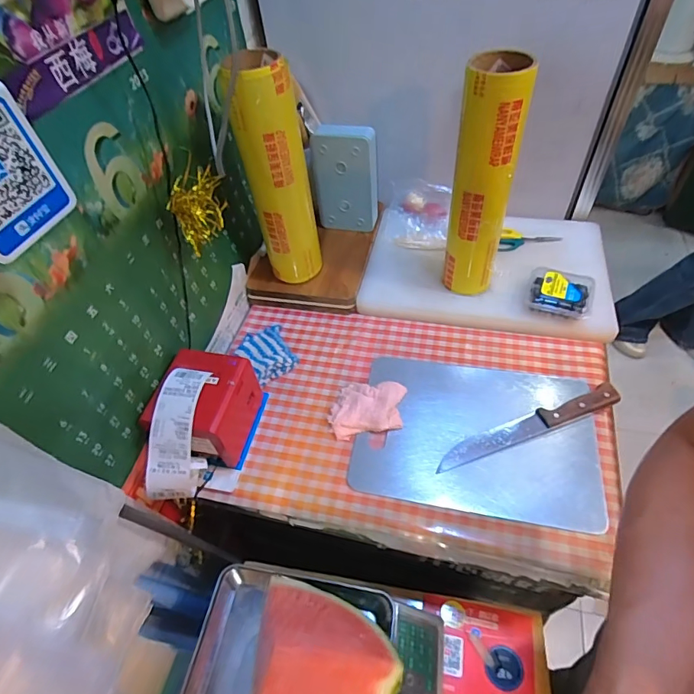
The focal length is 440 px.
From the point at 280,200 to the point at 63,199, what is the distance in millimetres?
425

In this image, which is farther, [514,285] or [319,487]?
[514,285]

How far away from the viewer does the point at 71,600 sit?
0.202 m

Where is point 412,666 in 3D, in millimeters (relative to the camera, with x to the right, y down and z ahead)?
(85, 415, 573)

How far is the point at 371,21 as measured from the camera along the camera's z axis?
3.497ft

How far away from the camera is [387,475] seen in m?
0.632

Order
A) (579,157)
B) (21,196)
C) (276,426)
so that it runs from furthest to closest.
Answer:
1. (579,157)
2. (276,426)
3. (21,196)

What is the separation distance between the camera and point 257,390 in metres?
0.690

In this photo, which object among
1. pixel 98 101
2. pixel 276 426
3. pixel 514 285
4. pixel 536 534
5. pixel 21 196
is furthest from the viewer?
pixel 514 285

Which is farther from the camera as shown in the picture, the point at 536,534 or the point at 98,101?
the point at 536,534

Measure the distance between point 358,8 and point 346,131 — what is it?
0.488 metres

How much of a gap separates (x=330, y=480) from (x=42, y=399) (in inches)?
14.46

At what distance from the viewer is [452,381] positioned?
2.377 ft

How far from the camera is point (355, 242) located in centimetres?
93.8

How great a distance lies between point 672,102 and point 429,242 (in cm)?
181.9

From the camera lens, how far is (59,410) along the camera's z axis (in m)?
0.481

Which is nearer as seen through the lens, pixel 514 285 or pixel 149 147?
pixel 149 147

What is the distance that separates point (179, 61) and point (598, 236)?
32.30 inches

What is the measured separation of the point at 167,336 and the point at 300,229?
29.8 centimetres

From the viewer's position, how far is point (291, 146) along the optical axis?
0.676m

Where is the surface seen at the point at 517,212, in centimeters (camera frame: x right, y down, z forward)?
(37.0, -29.3, 95.7)

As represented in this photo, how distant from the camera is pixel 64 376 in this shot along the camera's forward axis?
1.582ft

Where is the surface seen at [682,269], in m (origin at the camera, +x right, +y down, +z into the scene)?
(1.103, -0.255, 1.450)
